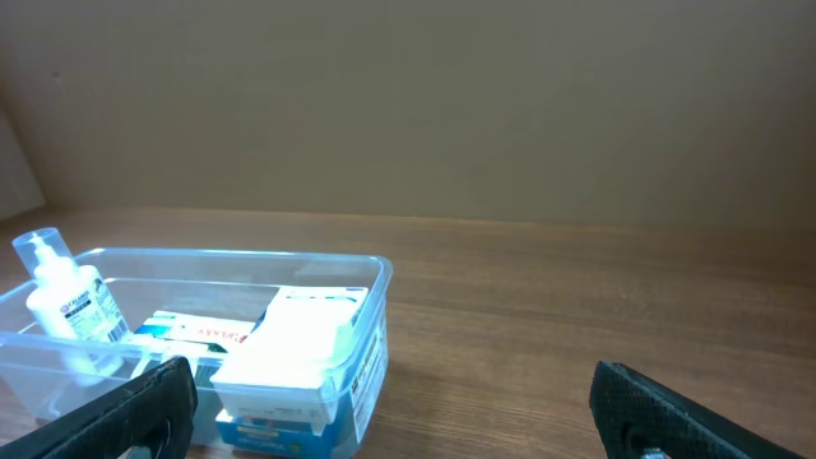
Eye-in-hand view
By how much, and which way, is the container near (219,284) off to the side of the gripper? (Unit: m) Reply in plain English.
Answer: My estimate is 0.180 m left.
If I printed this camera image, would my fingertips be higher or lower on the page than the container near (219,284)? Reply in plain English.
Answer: In the camera image, the fingertips appear lower than the container near (219,284).
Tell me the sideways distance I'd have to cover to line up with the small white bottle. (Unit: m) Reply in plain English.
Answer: From here, 0.274 m left.
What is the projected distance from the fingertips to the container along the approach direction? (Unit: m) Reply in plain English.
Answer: The container is 0.267 m ahead.
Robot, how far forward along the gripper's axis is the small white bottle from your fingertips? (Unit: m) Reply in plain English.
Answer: 0.206 m in the pointing direction.
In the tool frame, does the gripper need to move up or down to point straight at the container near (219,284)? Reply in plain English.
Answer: It's down.
